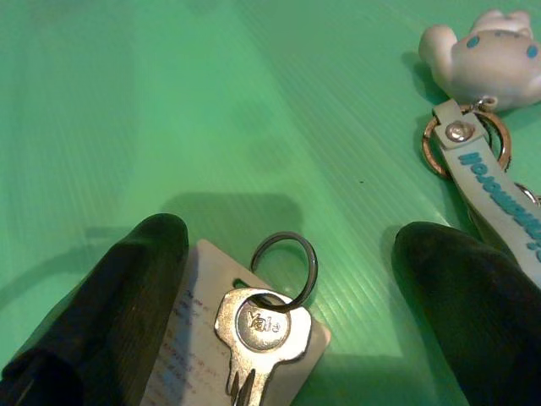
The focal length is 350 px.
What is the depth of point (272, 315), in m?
0.093
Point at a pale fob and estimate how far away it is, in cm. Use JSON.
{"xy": [491, 67], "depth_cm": 10.7}
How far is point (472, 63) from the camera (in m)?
0.110
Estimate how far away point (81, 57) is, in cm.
16.5
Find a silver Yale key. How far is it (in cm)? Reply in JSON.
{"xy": [264, 338], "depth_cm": 9.0}
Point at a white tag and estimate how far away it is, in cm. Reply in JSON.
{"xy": [190, 372], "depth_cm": 8.9}
